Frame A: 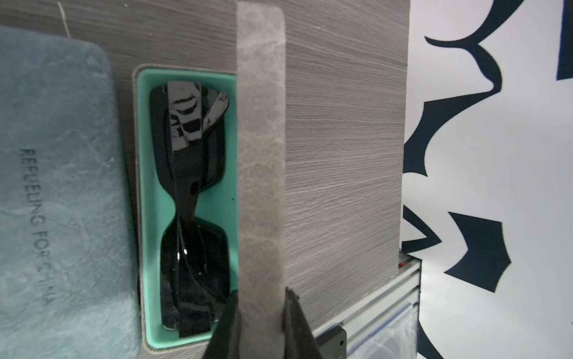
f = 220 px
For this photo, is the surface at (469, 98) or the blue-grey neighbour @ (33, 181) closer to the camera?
The blue-grey neighbour @ (33, 181)
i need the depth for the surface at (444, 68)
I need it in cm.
36.6 centimeters
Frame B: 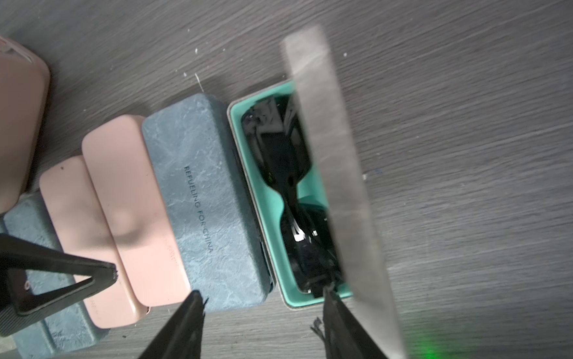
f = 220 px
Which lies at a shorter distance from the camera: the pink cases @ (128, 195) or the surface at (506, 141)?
The surface at (506, 141)
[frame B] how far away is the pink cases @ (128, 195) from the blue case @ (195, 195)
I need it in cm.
7.1 centimeters
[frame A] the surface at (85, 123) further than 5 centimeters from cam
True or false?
True
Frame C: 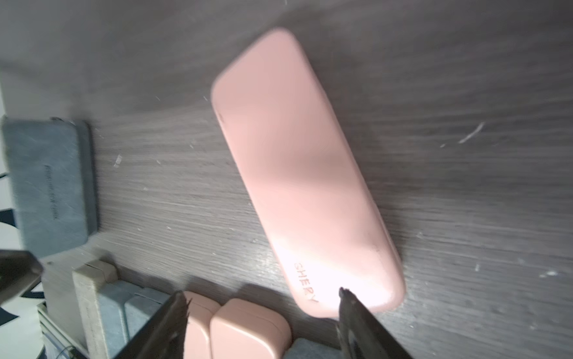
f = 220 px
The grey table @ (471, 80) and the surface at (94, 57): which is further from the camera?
The surface at (94, 57)
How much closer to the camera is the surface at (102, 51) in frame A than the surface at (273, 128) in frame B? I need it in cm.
5.3 centimeters
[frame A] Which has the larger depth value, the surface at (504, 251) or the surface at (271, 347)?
The surface at (504, 251)
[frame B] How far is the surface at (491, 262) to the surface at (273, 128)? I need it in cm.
17.6 centimeters
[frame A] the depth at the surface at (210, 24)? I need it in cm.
14.9 centimeters
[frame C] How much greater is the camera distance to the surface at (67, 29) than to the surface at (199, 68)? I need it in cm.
8.9 centimeters
